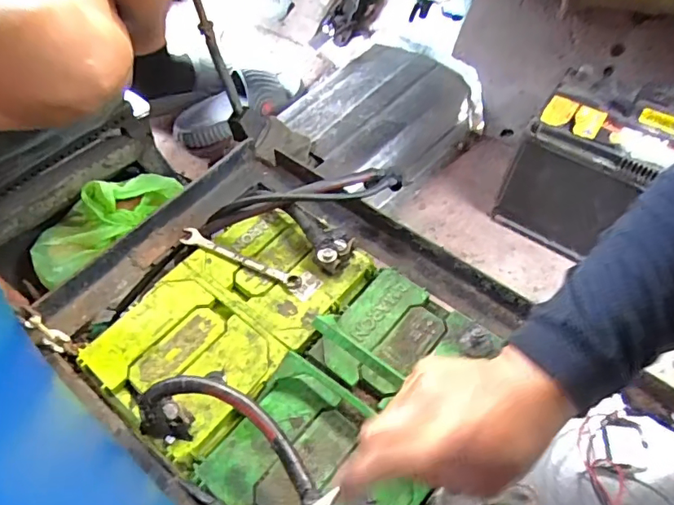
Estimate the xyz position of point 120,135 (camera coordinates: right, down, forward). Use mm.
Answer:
(-325, -175, 743)

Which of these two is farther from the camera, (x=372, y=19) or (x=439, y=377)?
(x=372, y=19)

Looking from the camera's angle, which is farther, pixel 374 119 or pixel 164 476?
pixel 374 119

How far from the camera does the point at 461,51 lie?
3.262 feet

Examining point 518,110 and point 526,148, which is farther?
point 518,110

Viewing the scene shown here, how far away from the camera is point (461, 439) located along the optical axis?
312mm

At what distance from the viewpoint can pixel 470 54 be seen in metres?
0.989

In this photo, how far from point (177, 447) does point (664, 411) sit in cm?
44.1

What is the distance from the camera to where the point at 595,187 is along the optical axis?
2.302 feet

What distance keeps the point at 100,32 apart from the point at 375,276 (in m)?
0.367

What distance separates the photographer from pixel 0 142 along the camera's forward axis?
20.94 inches

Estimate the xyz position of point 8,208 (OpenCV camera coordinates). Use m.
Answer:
(-0.443, -0.060, 0.660)

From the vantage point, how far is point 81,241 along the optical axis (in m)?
0.731

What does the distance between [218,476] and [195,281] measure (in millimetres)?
203

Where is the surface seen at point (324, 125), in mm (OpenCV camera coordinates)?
(-22, -219, 882)

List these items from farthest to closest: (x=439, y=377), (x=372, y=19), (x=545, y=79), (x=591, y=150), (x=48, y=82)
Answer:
(x=372, y=19)
(x=545, y=79)
(x=591, y=150)
(x=48, y=82)
(x=439, y=377)

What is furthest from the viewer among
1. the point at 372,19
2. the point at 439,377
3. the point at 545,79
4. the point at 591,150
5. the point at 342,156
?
the point at 372,19

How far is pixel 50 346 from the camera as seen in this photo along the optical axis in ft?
1.636

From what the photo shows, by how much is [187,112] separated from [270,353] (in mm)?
561

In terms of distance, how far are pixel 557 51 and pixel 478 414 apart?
80.3cm

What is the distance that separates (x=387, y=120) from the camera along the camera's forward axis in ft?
2.979

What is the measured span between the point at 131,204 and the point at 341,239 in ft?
1.262

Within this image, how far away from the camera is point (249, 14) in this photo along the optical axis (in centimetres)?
109.6
